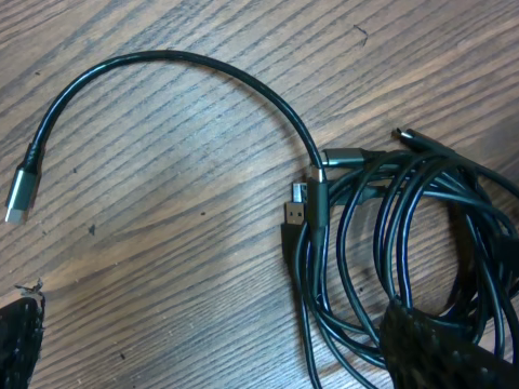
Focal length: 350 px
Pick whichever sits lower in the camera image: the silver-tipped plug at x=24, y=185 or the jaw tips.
The jaw tips.
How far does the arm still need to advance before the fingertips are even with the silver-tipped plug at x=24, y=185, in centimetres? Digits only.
10.3
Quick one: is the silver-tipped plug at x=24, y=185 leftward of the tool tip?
Yes.
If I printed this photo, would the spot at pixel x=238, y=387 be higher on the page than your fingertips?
No.
